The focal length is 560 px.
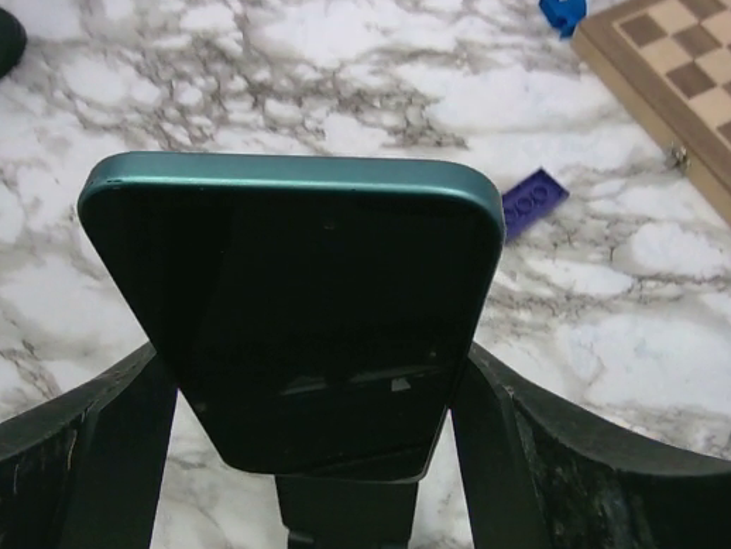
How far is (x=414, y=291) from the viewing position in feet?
0.344

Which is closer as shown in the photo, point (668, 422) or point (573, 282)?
point (668, 422)

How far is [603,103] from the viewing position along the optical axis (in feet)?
1.571

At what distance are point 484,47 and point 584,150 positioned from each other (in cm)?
13.6

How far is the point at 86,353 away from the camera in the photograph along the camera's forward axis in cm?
40.6

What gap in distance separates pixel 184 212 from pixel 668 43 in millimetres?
510

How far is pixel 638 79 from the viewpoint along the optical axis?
45.8cm

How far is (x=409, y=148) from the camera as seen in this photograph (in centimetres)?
46.8

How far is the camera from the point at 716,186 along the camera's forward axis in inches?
16.70

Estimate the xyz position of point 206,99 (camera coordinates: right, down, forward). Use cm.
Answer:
(-14.5, -16.0, 49.9)

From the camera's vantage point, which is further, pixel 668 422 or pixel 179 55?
pixel 179 55

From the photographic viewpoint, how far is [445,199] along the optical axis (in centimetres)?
8.7

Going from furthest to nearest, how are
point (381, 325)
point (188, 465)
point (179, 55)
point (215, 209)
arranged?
point (179, 55)
point (188, 465)
point (381, 325)
point (215, 209)

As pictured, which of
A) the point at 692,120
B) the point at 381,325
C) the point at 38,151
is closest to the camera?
the point at 381,325

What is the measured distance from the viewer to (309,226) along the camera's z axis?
0.301ft

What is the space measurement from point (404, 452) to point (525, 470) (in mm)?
80

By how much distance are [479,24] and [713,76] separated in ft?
0.655

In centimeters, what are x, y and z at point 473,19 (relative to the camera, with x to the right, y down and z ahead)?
(10.1, -24.0, 52.4)

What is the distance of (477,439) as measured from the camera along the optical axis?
4.69 inches

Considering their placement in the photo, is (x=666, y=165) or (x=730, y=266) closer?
(x=730, y=266)

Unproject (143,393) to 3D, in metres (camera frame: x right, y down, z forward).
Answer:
(-0.047, 0.025, 0.115)

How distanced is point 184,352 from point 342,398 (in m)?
0.041

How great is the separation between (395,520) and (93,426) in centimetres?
21.8
